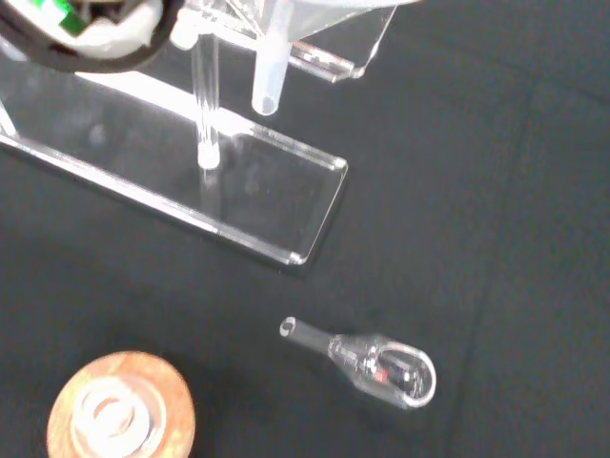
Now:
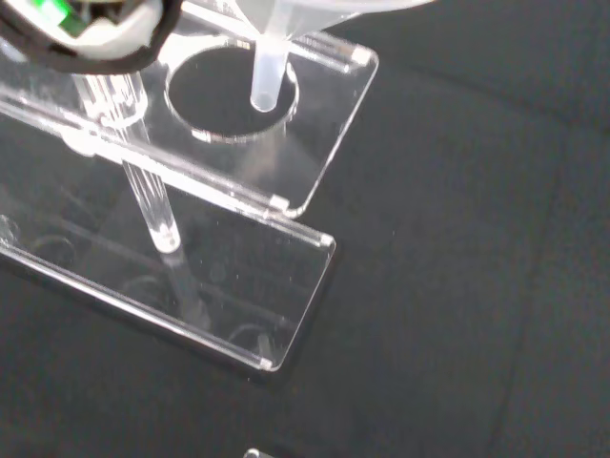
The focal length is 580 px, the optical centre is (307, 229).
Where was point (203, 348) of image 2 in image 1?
[241, 245]
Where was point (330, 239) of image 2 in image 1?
[343, 163]
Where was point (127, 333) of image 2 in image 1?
[177, 232]
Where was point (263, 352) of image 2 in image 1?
[291, 250]
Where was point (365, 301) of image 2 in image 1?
[374, 213]
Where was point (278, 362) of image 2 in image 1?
[303, 257]
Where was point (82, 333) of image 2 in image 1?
[139, 231]
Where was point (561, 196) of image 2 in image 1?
[533, 135]
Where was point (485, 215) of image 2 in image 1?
[471, 148]
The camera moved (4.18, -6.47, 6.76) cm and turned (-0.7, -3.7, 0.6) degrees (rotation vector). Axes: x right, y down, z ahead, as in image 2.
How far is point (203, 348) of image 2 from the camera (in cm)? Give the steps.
Match in image 1: (241, 245)
Lens distortion: small
Corrected for the turn = (241, 245) rotated by (0.7, 3.7, -0.6) degrees = (279, 238)
Disparity in y = 238 − 348 = -110 px
Pixels from centre = 238 − 229 = 9 px
Depth = (focal length × move down − pixels from centre × move ahead) / disparity = (580 × (-6.47) − 9 × 6.76) / (-110) = (-3752.6 − 60.84) / (-110) = -3813.44 / (-110) = 34.7 cm
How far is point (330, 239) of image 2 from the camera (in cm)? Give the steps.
Match in image 1: (343, 163)
Lens distortion: small
Corrected for the turn = (343, 163) rotated by (0.7, 3.7, -0.6) degrees = (380, 155)
Disparity in y = 155 − 239 = -84 px
Pixels from centre = 155 − 229 = -74 px
Depth = (focal length × move down − pixels from centre × move ahead) / disparity = (580 × (-6.47) − (-74) × 6.76) / (-84) = (-3752.6 − (-500.24)) / (-84) = -3252.36 / (-84) = 38.7 cm
